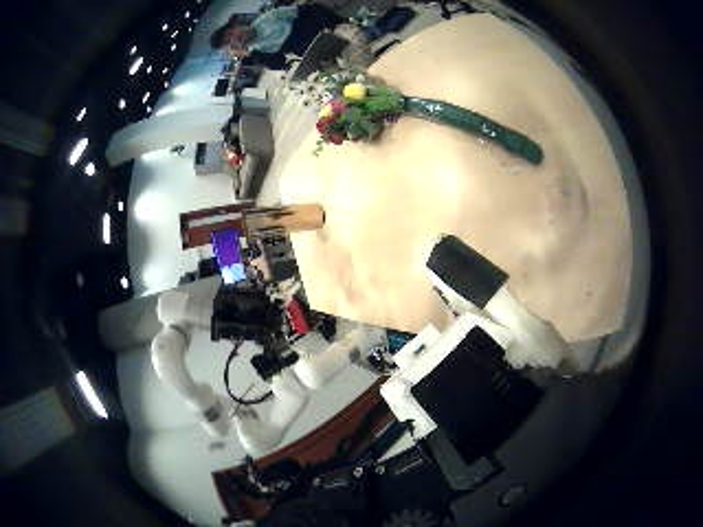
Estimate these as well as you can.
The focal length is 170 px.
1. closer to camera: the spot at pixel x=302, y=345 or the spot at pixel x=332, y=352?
The spot at pixel x=332, y=352.
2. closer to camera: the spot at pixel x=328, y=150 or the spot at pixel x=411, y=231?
The spot at pixel x=411, y=231.
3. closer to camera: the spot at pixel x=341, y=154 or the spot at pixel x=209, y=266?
The spot at pixel x=341, y=154.
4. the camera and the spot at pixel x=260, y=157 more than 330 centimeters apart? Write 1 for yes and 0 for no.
0
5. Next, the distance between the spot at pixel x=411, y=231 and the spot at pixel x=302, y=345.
My estimate is 235.8 centimeters.
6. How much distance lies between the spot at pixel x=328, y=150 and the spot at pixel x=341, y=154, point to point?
Around 7.6 centimeters.
